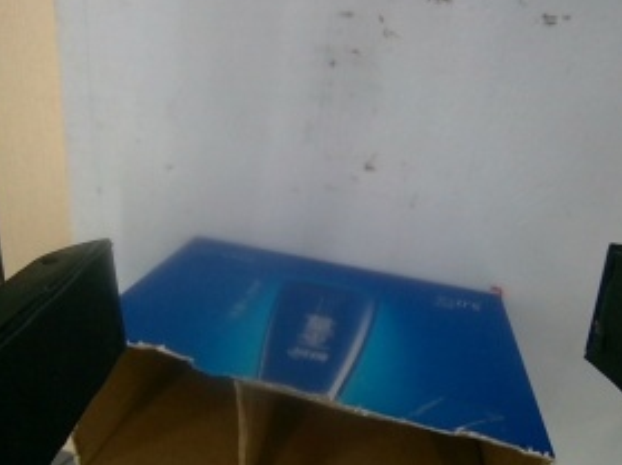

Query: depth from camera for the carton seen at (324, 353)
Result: about 266mm
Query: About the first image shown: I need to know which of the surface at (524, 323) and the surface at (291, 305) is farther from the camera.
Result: the surface at (524, 323)
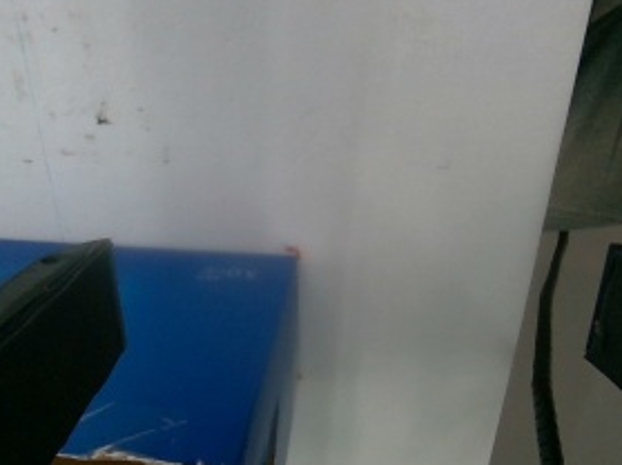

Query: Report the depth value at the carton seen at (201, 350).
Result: about 210mm
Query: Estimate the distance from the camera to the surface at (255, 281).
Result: about 271mm
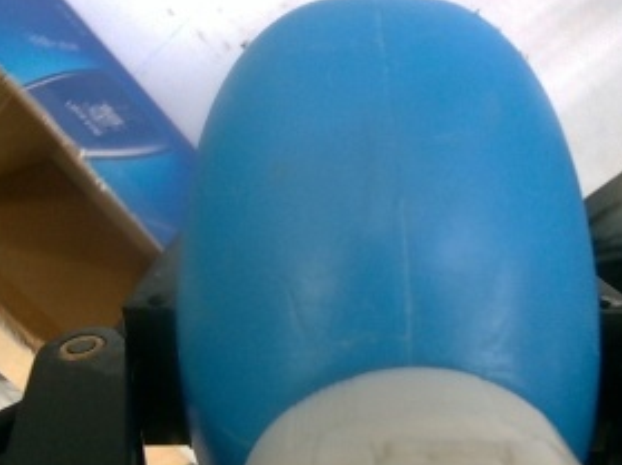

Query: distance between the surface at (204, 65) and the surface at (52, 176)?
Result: about 141mm
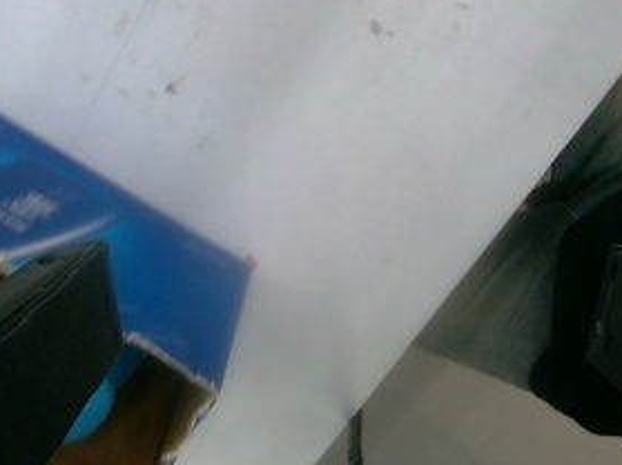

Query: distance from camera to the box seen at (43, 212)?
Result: about 248mm
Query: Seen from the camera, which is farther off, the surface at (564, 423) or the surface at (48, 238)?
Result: the surface at (564, 423)
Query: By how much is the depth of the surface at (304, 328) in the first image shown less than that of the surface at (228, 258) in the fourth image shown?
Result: 68mm
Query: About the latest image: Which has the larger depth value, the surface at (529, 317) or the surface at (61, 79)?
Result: the surface at (529, 317)
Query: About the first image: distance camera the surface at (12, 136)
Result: about 408mm
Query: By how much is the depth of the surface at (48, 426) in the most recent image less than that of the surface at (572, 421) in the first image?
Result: 320mm
